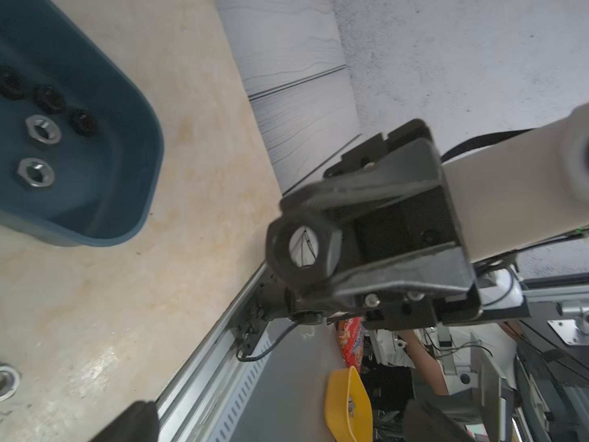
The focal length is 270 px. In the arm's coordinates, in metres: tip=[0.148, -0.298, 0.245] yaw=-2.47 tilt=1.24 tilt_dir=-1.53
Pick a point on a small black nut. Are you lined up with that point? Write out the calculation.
Small black nut: at (49, 97)
Spot straight below the gripper: (14, 393)
Gap right in the image ≈ -0.045 m, ignoring height (the point only appears right of the landing spot because of the viewpoint)
Gap up in the image ≈ 0.229 m
Image right, in the arm's axes = (cos(yaw), sin(yaw)) = (cos(-2.47), sin(-2.47)) = (-0.783, -0.622)
Image up, in the arm's axes = (-sin(yaw), cos(yaw)) = (0.622, -0.783)
Move = gap right × image right + gap up × image up = -0.045 × (-0.783, -0.622) + 0.229 × (0.622, -0.783) = (0.178, -0.151) m
New position = tip + move = (0.148, -0.298) + (0.178, -0.151) = (0.326, -0.449) m
Length of the move = √(0.178² + (-0.151)²) = 0.233 m
Lined up (within 0.02 m)? 0.233 ≥ 0.02, so no
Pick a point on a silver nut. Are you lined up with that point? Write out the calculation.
Silver nut: at (35, 171)
Spot straight below the gripper: (14, 393)
Gap right in the image ≈ -0.033 m, ignoring height (the point only appears right of the landing spot because of the viewpoint)
Gap up in the image ≈ 0.164 m
Image right, in the arm's axes = (cos(yaw), sin(yaw)) = (cos(-2.47), sin(-2.47)) = (-0.783, -0.622)
Image up, in the arm's axes = (-sin(yaw), cos(yaw)) = (0.622, -0.783)
Move = gap right × image right + gap up × image up = -0.033 × (-0.783, -0.622) + 0.164 × (0.622, -0.783) = (0.128, -0.108) m
New position = tip + move = (0.148, -0.298) + (0.128, -0.108) = (0.276, -0.406) m
Length of the move = √(0.128² + (-0.108)²) = 0.167 m
Lined up (within 0.02 m)? 0.167 ≥ 0.02, so no
